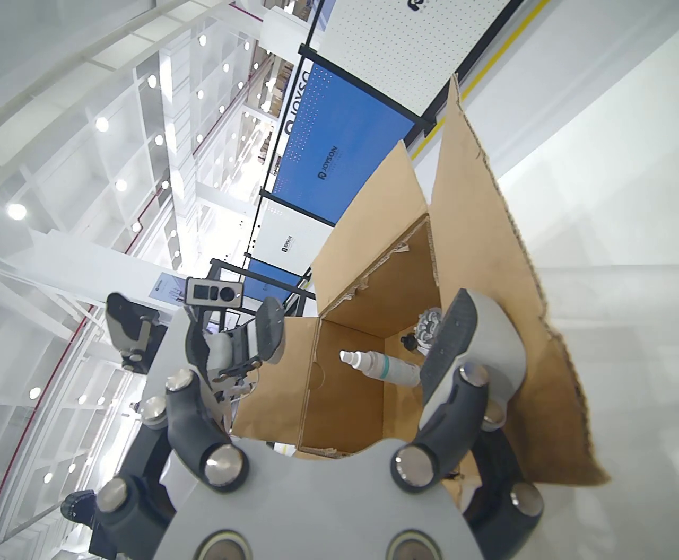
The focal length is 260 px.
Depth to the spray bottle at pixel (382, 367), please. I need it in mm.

Approx. 373 mm.

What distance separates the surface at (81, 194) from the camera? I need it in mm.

Approx. 3801 mm.

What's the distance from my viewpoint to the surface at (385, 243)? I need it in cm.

Approx. 32.9 cm.

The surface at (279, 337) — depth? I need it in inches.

Approx. 8.6 in.

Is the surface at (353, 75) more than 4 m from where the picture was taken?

No.

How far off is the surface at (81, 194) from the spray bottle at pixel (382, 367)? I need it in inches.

Approx. 216.4 in.

